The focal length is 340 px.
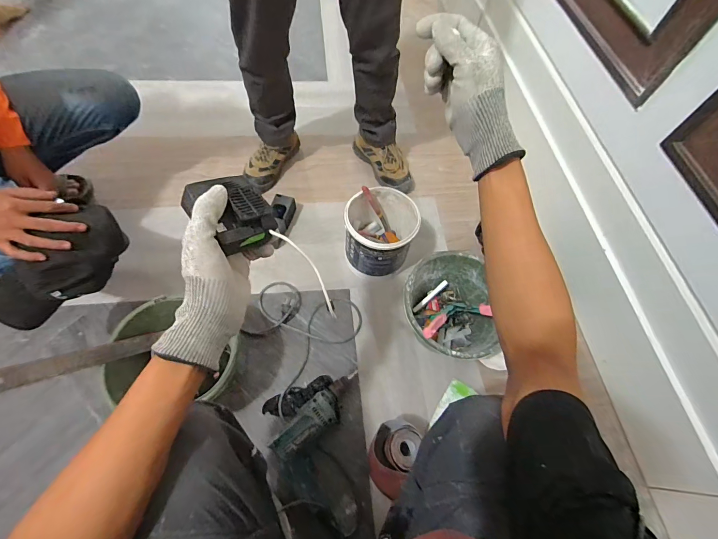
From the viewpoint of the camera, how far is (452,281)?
890mm

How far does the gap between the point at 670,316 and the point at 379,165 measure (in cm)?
84.4

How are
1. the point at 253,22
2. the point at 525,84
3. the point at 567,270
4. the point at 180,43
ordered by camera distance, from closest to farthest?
the point at 253,22 < the point at 567,270 < the point at 525,84 < the point at 180,43

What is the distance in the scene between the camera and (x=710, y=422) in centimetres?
63.0

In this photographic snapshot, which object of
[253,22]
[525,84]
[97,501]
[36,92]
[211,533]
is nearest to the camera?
[97,501]

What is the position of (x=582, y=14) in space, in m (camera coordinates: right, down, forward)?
(0.592, -0.673, 0.894)

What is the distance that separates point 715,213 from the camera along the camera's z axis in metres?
0.604

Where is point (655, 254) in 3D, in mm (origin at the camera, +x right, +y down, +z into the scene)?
(639, -32, 725)

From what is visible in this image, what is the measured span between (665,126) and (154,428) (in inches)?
39.39

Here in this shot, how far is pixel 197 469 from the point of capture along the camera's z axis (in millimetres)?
341

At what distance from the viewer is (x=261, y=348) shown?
0.866 metres

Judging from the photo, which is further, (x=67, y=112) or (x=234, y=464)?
(x=67, y=112)

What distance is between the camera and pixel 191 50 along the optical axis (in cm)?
148.6

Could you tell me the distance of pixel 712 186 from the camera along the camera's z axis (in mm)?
604

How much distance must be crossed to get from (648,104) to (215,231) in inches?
36.15

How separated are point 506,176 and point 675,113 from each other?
566mm

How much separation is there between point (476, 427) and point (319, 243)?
739 mm

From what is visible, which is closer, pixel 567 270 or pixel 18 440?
pixel 18 440

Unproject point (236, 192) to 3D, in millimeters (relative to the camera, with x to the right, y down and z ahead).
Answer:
(-131, -83, 360)

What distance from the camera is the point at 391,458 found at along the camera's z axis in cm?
67.7

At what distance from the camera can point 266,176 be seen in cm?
106.1

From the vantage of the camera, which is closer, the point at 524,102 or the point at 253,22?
the point at 253,22

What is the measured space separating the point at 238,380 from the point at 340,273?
1.284ft
